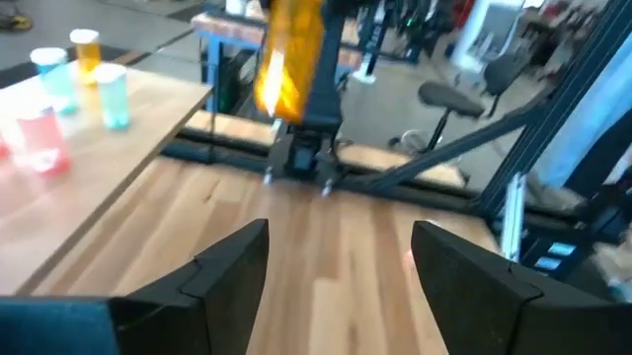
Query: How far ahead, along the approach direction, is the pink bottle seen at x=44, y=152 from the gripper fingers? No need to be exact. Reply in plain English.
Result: Close to 16 centimetres.
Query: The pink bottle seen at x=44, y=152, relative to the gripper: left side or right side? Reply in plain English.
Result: Left for the pink bottle seen at x=44, y=152.
